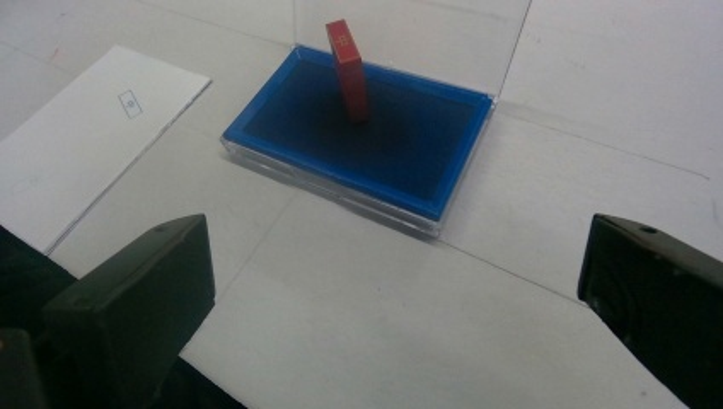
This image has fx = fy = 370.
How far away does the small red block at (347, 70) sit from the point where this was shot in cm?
17.6 centimetres.
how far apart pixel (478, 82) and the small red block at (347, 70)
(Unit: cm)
9.9 centimetres.
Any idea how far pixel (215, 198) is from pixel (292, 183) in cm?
4.5 centimetres.
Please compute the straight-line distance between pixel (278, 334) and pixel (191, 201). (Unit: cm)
9.6 centimetres.
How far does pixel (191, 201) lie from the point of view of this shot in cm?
21.4 centimetres.
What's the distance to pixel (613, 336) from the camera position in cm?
15.6 centimetres.
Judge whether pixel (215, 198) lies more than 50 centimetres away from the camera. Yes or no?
No.
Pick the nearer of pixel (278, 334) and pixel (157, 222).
Pixel (278, 334).
